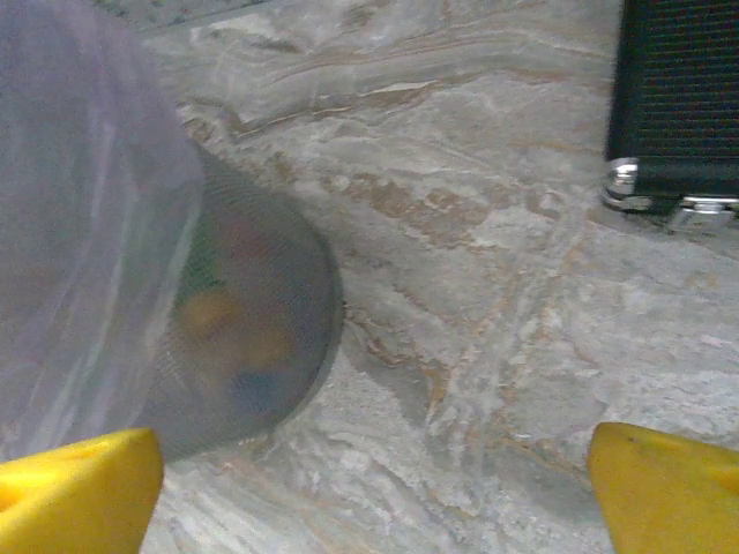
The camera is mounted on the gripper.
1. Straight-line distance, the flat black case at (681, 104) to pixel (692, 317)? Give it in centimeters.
Roughly 12.5 centimeters in a straight line.
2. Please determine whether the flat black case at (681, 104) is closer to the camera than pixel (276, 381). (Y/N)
Y.
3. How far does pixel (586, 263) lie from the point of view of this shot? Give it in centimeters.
Roughly 29.9 centimeters from the viewpoint.
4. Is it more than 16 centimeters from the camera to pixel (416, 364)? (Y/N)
Y.
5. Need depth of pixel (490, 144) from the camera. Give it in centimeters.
34.0 centimeters or so.
